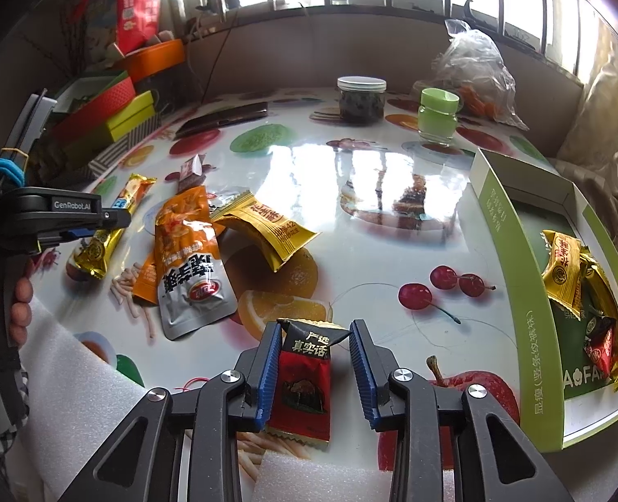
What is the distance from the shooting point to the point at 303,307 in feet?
0.456

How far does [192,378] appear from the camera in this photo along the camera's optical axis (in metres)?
0.114

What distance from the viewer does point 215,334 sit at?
0.131 meters

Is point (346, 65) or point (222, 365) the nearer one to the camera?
point (222, 365)

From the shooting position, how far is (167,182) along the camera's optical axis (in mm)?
254

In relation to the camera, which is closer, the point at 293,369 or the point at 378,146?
the point at 293,369

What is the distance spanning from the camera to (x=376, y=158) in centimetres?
24.1

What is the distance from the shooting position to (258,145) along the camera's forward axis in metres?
0.285

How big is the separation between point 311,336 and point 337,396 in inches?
1.33

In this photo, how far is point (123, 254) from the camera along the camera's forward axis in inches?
7.22

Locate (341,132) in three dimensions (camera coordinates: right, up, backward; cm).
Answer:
(4.1, 15.1, -29.3)

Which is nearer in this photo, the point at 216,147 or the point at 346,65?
the point at 216,147

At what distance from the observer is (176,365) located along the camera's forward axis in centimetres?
11.9

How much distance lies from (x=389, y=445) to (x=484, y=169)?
216 mm

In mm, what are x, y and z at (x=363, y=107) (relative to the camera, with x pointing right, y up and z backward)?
(76, 203, -307)

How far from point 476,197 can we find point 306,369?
210mm

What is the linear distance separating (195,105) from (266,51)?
8.97 inches
